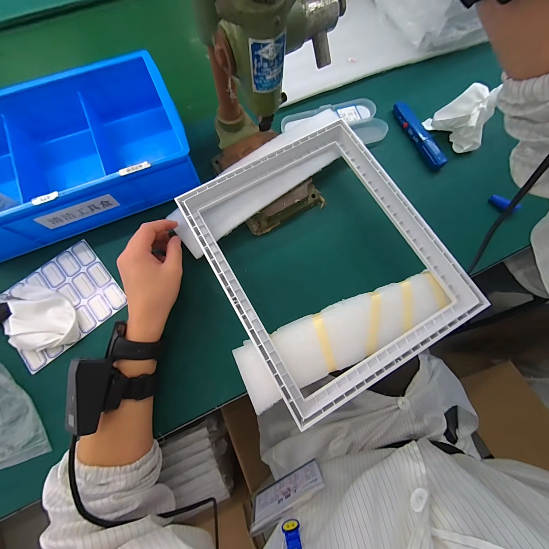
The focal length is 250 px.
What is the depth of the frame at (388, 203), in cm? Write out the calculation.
Opposite edges: (265, 155), (389, 374)
Actual size ≈ 33.6 cm
Size in the image = √((389 - 265)² + (374 - 155)²) = 252 px
Distance from the camera = focal length × actual size / size in the image = 250 × 33.6 / 252 = 33.3 cm
